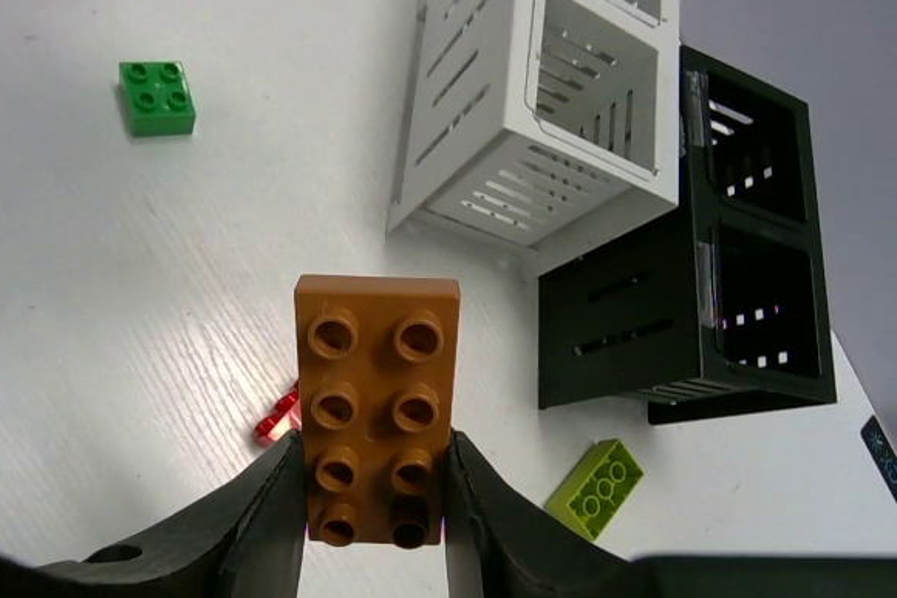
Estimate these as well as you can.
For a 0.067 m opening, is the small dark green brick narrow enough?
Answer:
Yes.
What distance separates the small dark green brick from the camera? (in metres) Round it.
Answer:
0.32 m.
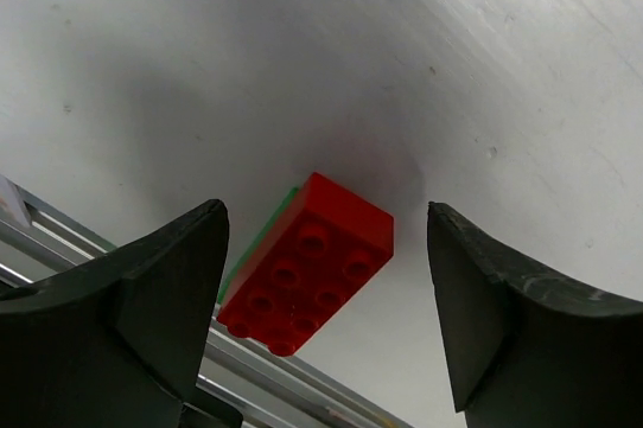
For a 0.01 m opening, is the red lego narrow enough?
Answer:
No.
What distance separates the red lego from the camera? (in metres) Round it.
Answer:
0.14 m.
